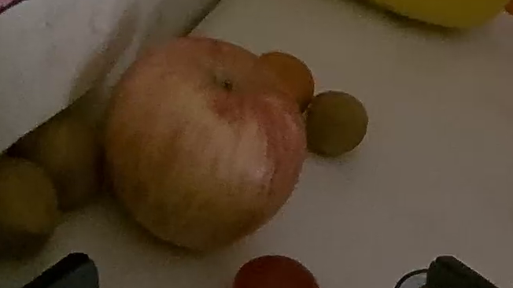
The breadth of the large apple located at <206, 136> is about 6.1 cm.
The estimated depth of the large apple located at <206, 136> from the camera is 16.0 cm.
